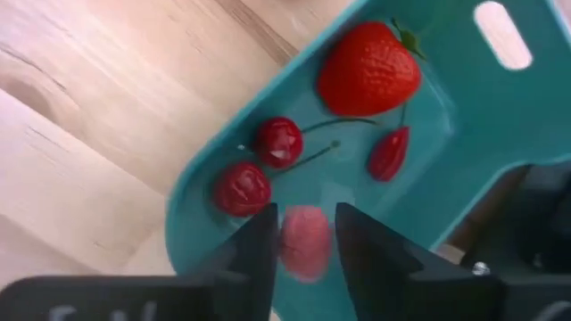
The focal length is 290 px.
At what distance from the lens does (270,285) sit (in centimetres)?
8.5

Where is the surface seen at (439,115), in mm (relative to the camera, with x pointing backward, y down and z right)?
(-158, -25, 86)

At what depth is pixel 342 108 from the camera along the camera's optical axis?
0.451 ft

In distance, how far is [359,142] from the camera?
5.98 inches

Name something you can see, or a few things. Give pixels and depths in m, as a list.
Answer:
- strawberry (368, 69): 0.121 m

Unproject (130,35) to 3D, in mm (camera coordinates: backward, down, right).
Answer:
(-126, -56, -67)

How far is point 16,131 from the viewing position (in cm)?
12.0

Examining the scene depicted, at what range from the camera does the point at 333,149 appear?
0.490 ft

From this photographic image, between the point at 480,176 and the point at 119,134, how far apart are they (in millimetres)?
169

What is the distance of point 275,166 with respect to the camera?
0.423 feet

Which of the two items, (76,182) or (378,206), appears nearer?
(76,182)

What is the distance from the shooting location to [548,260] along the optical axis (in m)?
0.155

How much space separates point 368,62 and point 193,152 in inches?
3.49

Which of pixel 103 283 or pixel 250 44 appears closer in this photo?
pixel 103 283

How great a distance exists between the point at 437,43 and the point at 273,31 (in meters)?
0.080

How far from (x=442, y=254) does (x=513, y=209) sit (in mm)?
47

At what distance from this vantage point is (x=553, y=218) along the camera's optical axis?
0.491 ft
